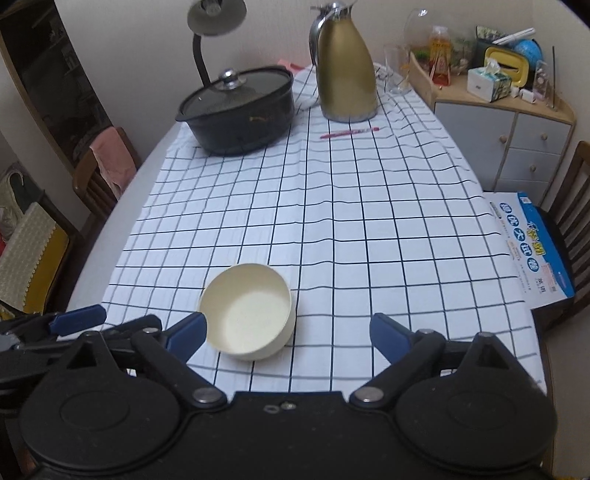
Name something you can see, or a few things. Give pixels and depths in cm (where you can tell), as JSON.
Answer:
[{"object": "blue-white box", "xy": [534, 251]}, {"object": "cabinet", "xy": [508, 136], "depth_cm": 58.2}, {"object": "lamp", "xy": [214, 22], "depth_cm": 46.7}]

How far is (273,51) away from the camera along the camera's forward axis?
2.546 ft

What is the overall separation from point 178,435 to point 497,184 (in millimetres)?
1050

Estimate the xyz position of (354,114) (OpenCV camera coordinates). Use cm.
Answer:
(14.6, -31.1, 55.9)

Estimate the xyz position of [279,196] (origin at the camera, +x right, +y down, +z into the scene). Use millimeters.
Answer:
(-19, -93, 466)

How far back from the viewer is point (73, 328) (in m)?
0.16

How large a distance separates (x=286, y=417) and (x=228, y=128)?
1.762ft

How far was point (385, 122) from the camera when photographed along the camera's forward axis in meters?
0.55

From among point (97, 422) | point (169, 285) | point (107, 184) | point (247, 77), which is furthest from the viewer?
point (107, 184)

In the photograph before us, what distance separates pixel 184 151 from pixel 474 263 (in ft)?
2.15

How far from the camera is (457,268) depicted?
0.32 metres

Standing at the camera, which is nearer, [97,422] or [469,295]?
[97,422]

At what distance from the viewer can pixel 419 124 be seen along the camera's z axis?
1.701 feet

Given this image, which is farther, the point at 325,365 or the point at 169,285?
the point at 169,285

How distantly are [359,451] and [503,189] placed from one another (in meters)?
1.06

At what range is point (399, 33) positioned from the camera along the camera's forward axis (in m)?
0.62

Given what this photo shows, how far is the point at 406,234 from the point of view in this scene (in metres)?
0.37

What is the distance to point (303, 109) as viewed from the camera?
64.3 centimetres
